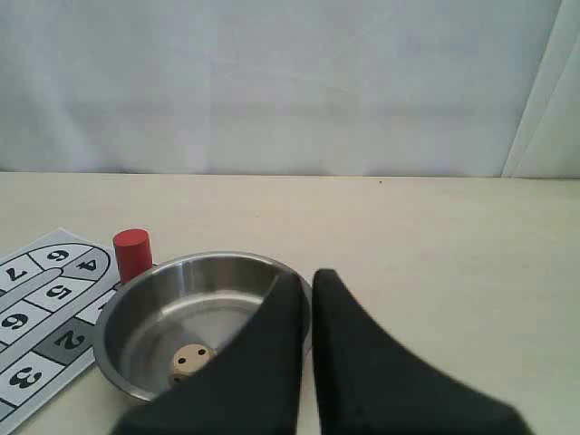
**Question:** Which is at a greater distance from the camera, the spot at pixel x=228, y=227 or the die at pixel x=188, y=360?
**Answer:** the spot at pixel x=228, y=227

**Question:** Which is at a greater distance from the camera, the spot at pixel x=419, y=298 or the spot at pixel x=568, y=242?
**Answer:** the spot at pixel x=568, y=242

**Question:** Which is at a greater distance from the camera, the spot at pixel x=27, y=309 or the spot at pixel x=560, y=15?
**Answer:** the spot at pixel x=560, y=15

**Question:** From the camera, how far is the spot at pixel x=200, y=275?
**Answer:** 44.4cm

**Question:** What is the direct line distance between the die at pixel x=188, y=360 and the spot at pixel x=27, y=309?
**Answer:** 20.4cm

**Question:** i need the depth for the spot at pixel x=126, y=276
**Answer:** 45.5cm

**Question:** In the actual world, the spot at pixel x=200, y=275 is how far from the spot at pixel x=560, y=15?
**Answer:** 58.5cm

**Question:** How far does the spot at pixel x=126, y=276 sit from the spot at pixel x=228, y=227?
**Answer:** 15.7cm

